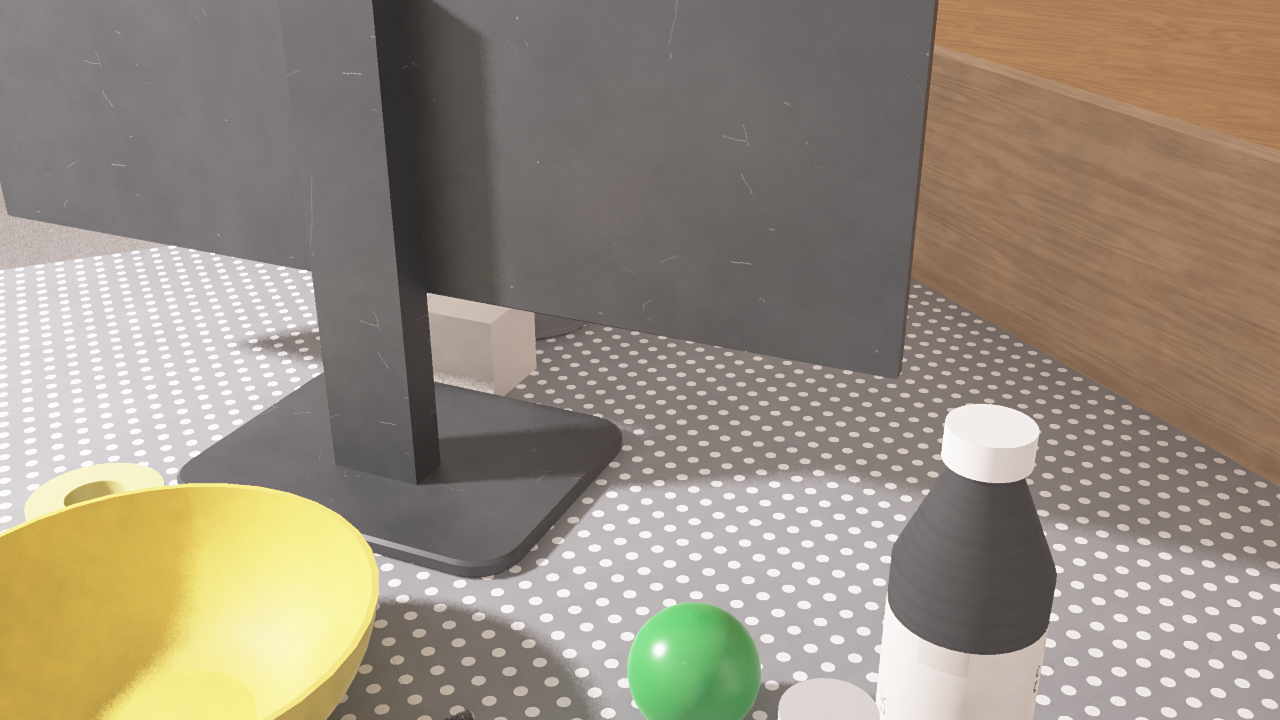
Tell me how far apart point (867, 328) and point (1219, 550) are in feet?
0.803

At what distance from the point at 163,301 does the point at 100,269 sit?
99mm

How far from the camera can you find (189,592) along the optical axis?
0.591 meters

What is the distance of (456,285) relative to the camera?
0.666m

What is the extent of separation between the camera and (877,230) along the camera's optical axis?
557 mm

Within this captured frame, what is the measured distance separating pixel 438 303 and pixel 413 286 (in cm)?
15.3

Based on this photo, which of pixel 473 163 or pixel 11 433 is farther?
pixel 11 433

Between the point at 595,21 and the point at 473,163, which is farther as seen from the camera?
the point at 473,163

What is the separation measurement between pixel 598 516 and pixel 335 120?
9.88 inches

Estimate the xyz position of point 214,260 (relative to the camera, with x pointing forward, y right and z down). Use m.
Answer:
(1.038, -0.352, -0.082)

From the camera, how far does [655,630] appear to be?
1.705ft

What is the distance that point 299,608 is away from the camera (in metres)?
0.577

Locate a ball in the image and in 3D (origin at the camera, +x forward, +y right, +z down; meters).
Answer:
(694, 665), at (0.505, 0.022, 0.123)

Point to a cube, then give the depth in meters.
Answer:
(480, 344), 0.795 meters

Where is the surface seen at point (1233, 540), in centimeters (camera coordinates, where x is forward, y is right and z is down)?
(66.9, 31.6, 9.6)

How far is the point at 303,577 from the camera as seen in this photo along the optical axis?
58.1cm

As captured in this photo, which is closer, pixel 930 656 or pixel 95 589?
pixel 930 656

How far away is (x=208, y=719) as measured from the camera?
540 mm

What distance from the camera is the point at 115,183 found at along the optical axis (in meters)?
0.740
